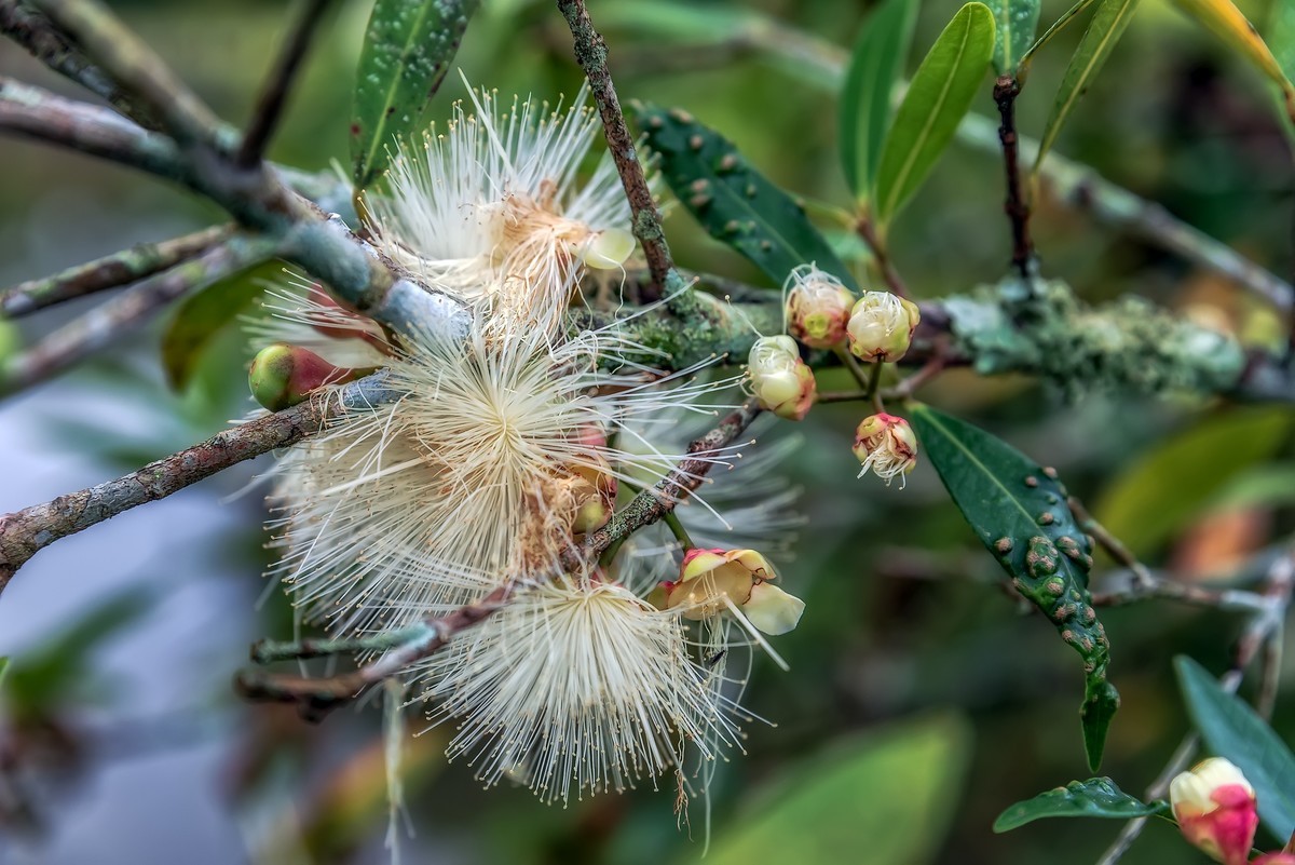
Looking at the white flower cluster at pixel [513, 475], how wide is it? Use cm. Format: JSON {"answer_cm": 5.9}
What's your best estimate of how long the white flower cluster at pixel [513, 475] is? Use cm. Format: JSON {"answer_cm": 8.9}
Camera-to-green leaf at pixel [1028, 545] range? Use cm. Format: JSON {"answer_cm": 18.5}
